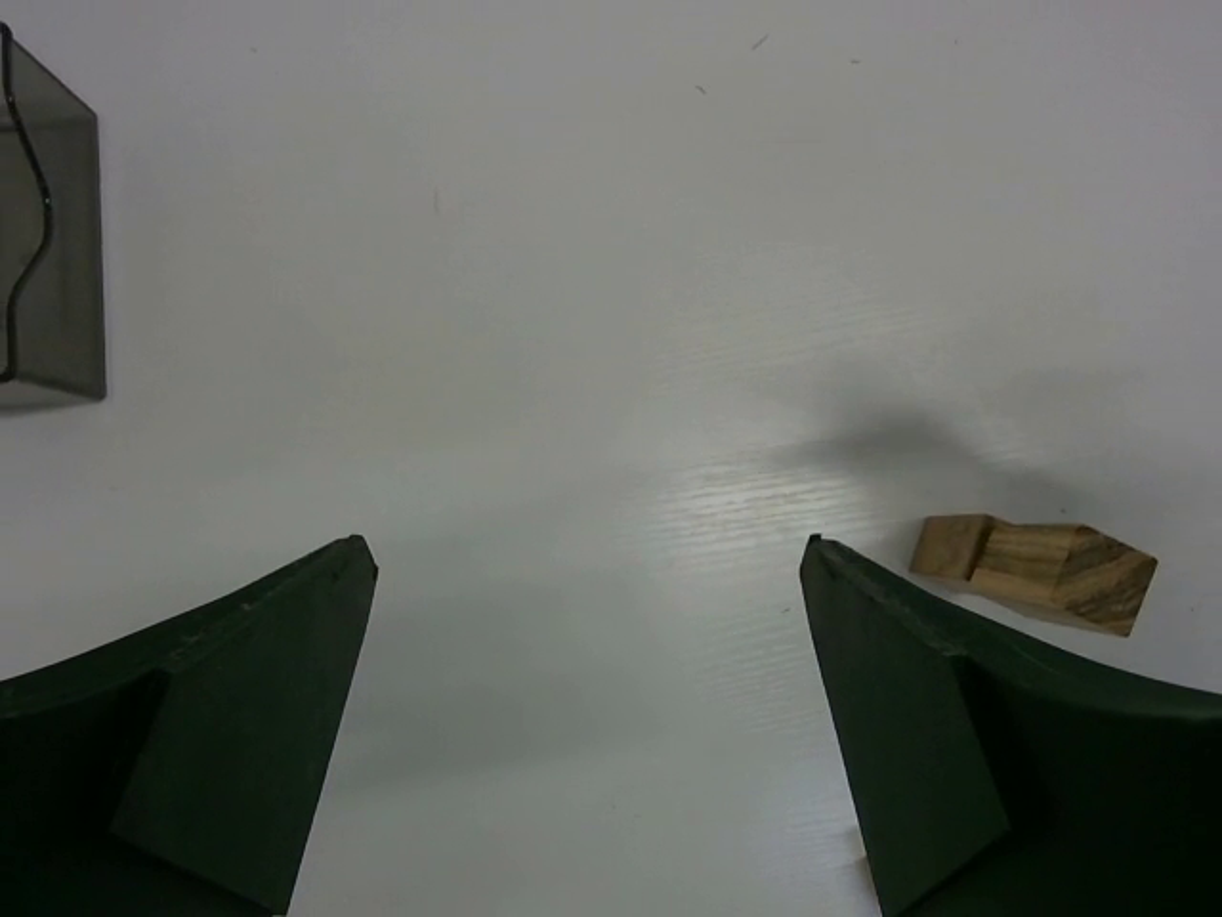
**Question:** Can you tell whether the long streaked wood block at (1066, 574) is broader than 5 centimeters? Write 1 for yes and 0 for no.
**Answer:** 0

**Question:** Looking at this photo, what's the depth of the long streaked wood block at (1066, 574) (centimetres)?
**Answer:** 25.1

